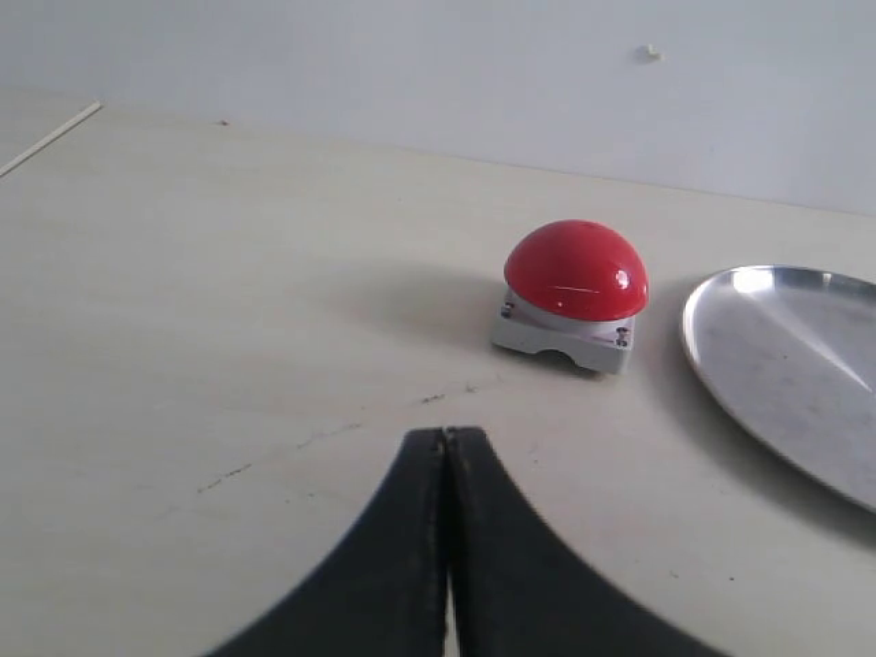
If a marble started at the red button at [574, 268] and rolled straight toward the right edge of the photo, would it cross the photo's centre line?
no
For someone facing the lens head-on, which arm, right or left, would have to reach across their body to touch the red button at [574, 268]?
right
